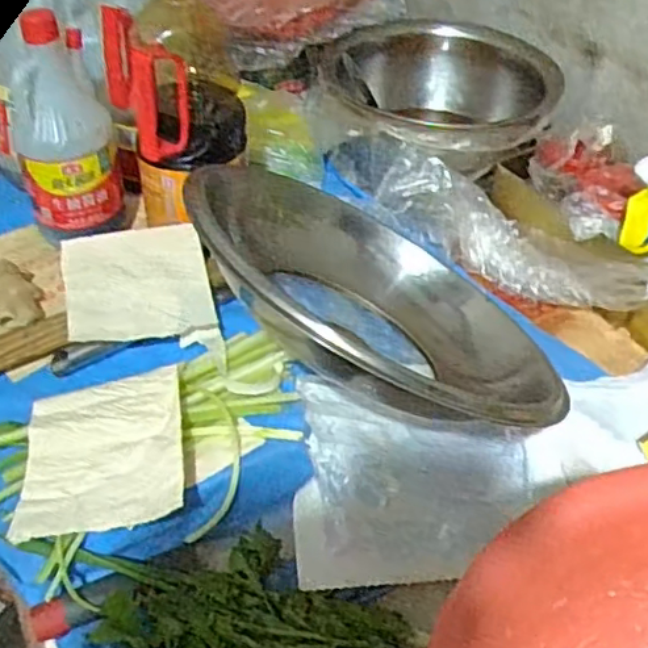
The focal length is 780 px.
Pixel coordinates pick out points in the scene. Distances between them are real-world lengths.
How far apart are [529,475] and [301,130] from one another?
0.563 meters

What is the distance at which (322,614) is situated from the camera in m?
0.505

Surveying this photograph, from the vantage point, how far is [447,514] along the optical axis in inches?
22.06

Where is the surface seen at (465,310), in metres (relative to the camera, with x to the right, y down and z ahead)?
(0.119, -0.011, 0.657)

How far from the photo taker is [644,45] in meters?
0.826

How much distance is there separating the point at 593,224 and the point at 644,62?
0.221 meters

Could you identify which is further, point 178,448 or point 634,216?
point 634,216

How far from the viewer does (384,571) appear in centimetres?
53.2

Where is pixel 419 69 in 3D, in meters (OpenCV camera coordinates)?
(0.119, -0.316, 0.958)

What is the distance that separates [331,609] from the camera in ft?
1.670

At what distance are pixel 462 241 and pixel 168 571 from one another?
464 millimetres

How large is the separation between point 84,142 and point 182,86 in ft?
0.321

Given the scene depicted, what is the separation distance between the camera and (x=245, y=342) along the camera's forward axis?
633mm

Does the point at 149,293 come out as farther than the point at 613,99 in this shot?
No

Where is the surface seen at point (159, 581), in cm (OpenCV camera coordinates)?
(-11.3, 17.8, 53.6)

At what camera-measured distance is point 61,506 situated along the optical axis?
53.2cm

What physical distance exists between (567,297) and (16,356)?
0.517 metres

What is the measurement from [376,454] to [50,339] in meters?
0.305

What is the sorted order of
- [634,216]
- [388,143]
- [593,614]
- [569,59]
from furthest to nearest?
[569,59] > [388,143] > [634,216] > [593,614]

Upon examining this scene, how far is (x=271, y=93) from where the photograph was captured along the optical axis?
99.4 centimetres

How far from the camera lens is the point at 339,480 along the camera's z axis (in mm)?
551

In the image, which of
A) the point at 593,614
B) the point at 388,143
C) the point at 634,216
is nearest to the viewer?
the point at 593,614
